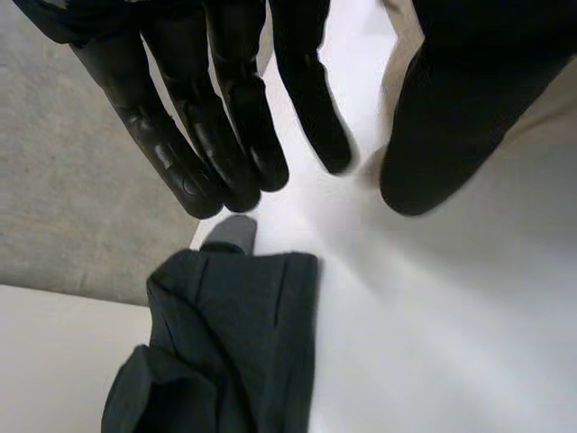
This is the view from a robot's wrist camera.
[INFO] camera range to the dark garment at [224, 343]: 32 centimeters
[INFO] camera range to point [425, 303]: 18 centimeters
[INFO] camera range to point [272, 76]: 49 centimeters
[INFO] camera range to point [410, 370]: 18 centimeters
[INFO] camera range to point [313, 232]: 29 centimeters
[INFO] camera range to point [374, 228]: 23 centimeters
